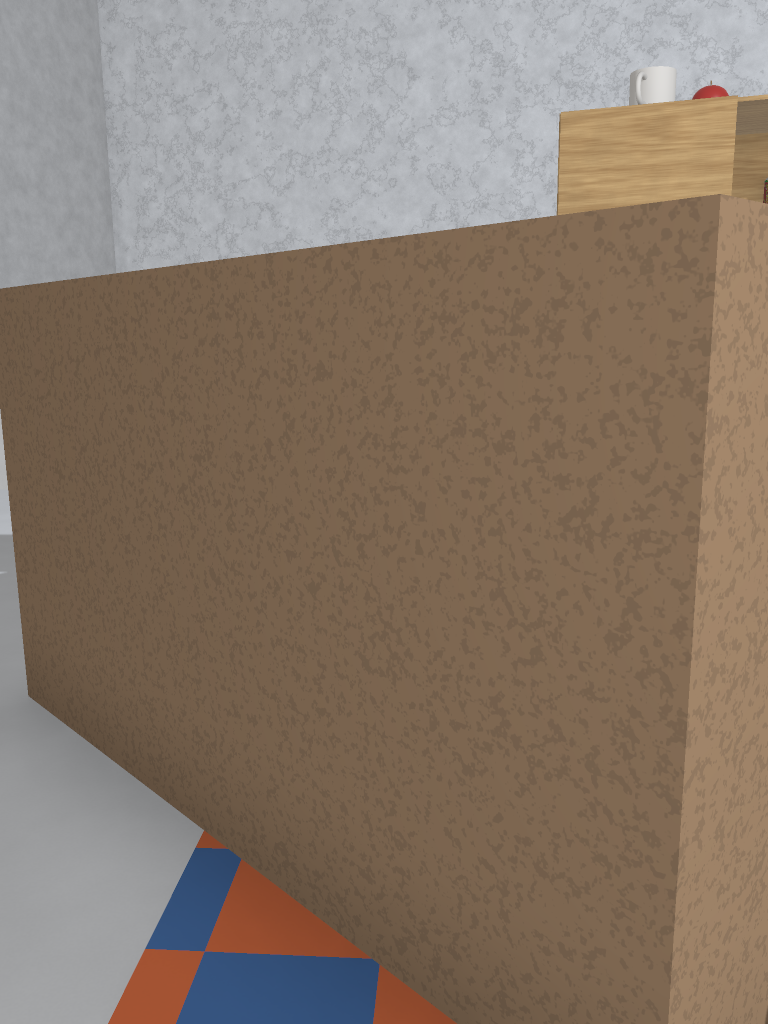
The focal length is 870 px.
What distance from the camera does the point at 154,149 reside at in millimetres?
3708

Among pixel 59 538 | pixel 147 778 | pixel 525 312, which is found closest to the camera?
pixel 525 312

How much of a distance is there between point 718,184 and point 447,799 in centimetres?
158.0

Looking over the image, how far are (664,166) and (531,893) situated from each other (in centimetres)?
160.1

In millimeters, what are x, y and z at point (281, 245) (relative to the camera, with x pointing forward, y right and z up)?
(3596, -425, 1106)

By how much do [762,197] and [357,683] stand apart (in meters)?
1.86

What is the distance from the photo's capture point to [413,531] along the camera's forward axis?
0.594 ft

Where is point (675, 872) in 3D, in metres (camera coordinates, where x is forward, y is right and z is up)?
(0.146, 0.049, -0.061)

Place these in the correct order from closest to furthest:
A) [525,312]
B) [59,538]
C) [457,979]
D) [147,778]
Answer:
[525,312]
[457,979]
[147,778]
[59,538]

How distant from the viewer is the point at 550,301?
14.8 cm

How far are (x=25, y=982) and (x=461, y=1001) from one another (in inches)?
4.12

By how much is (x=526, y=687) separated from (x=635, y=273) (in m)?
0.08

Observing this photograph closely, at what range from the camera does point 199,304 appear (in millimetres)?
229

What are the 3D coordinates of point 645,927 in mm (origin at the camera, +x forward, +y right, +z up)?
(152, 46, -73)

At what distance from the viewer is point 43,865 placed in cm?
25.4

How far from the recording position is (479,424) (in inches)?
6.44

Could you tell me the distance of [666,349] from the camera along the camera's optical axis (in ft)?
0.44

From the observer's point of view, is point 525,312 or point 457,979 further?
point 457,979

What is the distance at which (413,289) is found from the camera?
0.562 feet

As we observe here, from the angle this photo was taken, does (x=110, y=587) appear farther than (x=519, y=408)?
Yes

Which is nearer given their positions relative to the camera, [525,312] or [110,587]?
[525,312]

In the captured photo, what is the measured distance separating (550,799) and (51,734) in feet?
0.79

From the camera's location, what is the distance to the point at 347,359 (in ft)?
0.62
